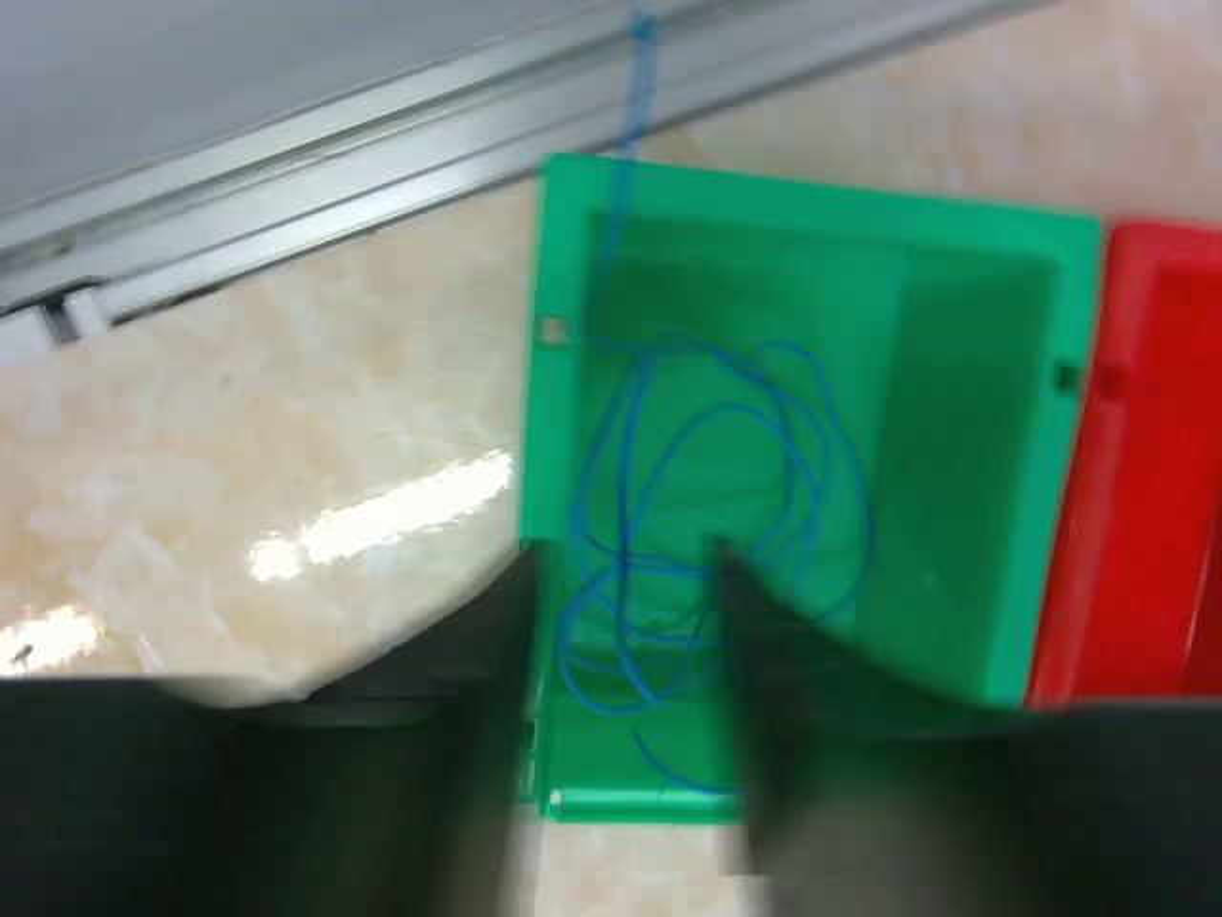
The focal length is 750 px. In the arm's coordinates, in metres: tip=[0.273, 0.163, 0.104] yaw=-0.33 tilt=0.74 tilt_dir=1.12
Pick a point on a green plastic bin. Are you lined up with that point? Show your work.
Green plastic bin: at (944, 314)
Spot straight below the gripper: (600, 483)
Offset right in the picture ≈ 0.091 m
Offset up in the picture ≈ 0.050 m
Picture right, in the arm's axes = (cos(yaw), sin(yaw)) = (cos(-0.33), sin(-0.33)) = (0.946, -0.324)
Picture up, in the arm's axes = (-sin(yaw), cos(yaw)) = (0.324, 0.946)
Move = offset right · picture right + offset up · picture up = 0.091 · (0.946, -0.324) + 0.050 · (0.324, 0.946) = (0.102, 0.018) m
New position = tip + move = (0.273, 0.163) + (0.102, 0.018) = (0.375, 0.181) m
Length of the move = √(0.102² + 0.018²) = 0.104 m
Lined up (within 0.02 m)? 0.104 ≥ 0.02, so no
